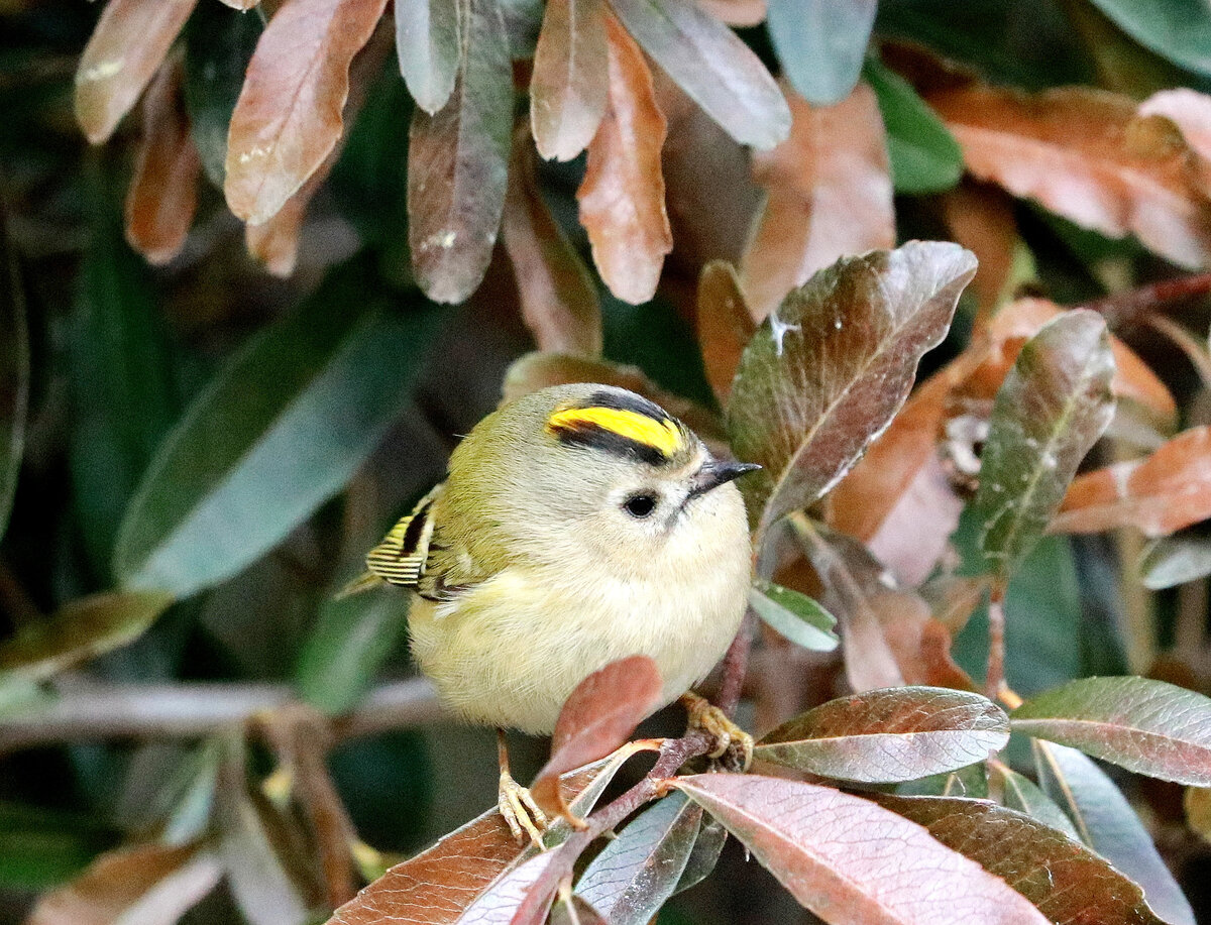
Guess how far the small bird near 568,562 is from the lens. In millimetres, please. About 268 mm
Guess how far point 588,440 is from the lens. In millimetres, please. About 276 mm
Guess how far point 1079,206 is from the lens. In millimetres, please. About 304 mm
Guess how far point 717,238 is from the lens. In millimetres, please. About 300 mm
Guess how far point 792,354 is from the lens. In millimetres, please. About 256 mm
